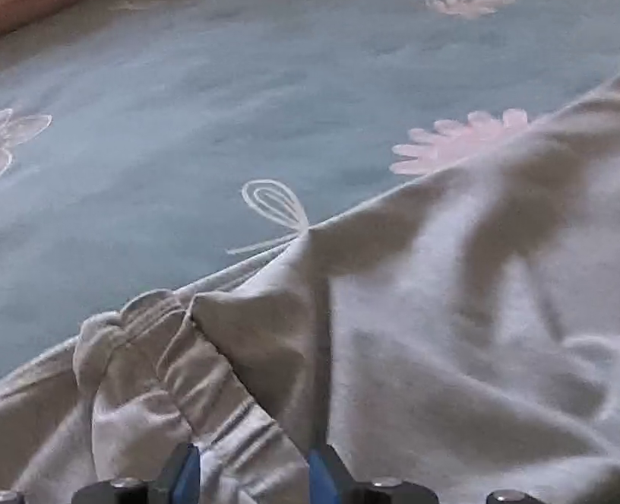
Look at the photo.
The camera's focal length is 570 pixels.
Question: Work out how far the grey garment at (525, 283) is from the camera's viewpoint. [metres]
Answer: About 0.263 m

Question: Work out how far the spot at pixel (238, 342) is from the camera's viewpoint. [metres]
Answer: About 0.222 m

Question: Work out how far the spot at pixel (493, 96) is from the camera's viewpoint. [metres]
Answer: About 0.411 m

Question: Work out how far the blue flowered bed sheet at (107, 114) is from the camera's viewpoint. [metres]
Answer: About 0.469 m

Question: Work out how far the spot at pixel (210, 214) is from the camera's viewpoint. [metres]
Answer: About 0.334 m

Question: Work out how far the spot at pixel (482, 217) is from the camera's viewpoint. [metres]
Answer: About 0.296 m

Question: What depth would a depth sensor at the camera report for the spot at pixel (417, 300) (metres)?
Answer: About 0.262 m

